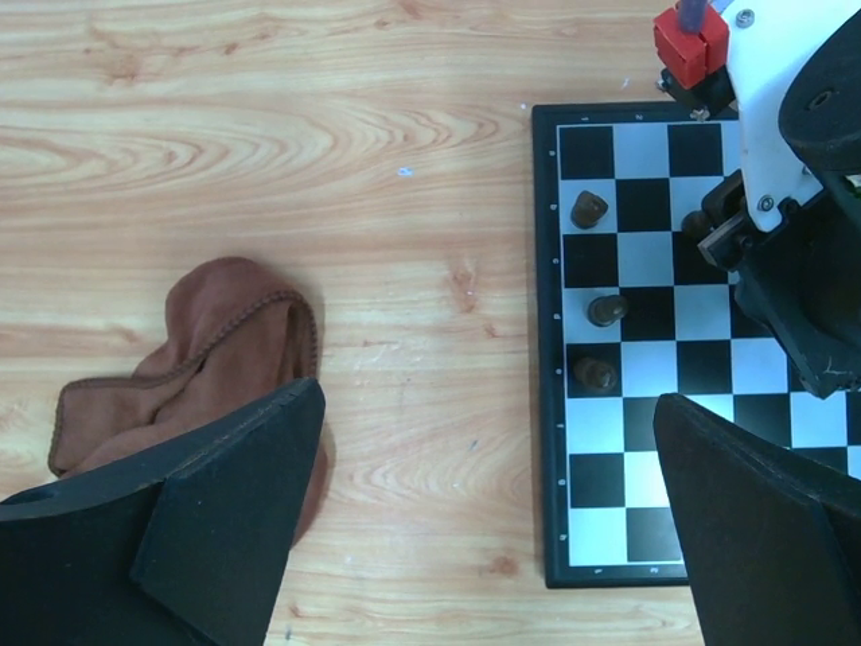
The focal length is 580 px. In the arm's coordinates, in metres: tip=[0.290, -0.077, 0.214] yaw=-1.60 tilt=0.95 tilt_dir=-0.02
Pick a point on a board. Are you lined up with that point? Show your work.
Board: at (627, 151)
Spot straight below the gripper: (497, 386)
Offset right in the picture ≈ 0.074 m
Offset up in the picture ≈ 0.138 m
Picture right, in the arm's axes = (cos(yaw), sin(yaw)) = (cos(-1.60), sin(-1.60)) = (-0.029, -1.000)
Picture up, in the arm's axes = (-sin(yaw), cos(yaw)) = (1.000, -0.029)
Move = offset right · picture right + offset up · picture up = 0.074 · (-0.029, -1.000) + 0.138 · (1.000, -0.029) = (0.136, -0.078) m
Target = tip + move = (0.290, -0.077) + (0.136, -0.078) = (0.426, -0.155) m
Length of the move = √(0.136² + (-0.078)²) = 0.157 m
Lined up (within 0.02 m)? 0.157 ≥ 0.02, so no
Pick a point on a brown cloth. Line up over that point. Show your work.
Brown cloth: at (238, 349)
Spot straight below the gripper: (497, 386)
Offset right in the picture ≈ -0.140 m
Offset up in the picture ≈ 0.019 m
Picture right, in the arm's axes = (cos(yaw), sin(yaw)) = (cos(-1.60), sin(-1.60)) = (-0.029, -1.000)
Picture up, in the arm's axes = (-sin(yaw), cos(yaw)) = (1.000, -0.029)
Move = offset right · picture right + offset up · picture up = -0.140 · (-0.029, -1.000) + 0.019 · (1.000, -0.029) = (0.023, 0.139) m
Target = tip + move = (0.290, -0.077) + (0.023, 0.139) = (0.313, 0.062) m
Length of the move = √(0.023² + 0.139²) = 0.141 m
Already lined up (within 0.02 m)? 0.141 ≥ 0.02, so no
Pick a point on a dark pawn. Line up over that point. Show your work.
Dark pawn: at (591, 207)
Spot straight below the gripper: (497, 386)
Offset right in the picture ≈ 0.048 m
Offset up in the picture ≈ 0.095 m
Picture right, in the arm's axes = (cos(yaw), sin(yaw)) = (cos(-1.60), sin(-1.60)) = (-0.029, -1.000)
Picture up, in the arm's axes = (-sin(yaw), cos(yaw)) = (1.000, -0.029)
Move = offset right · picture right + offset up · picture up = 0.048 · (-0.029, -1.000) + 0.095 · (1.000, -0.029) = (0.094, -0.051) m
Target = tip + move = (0.290, -0.077) + (0.094, -0.051) = (0.384, -0.128) m
Length of the move = √(0.094² + (-0.051)²) = 0.107 m
Already lined up (within 0.02 m)? 0.107 ≥ 0.02, so no
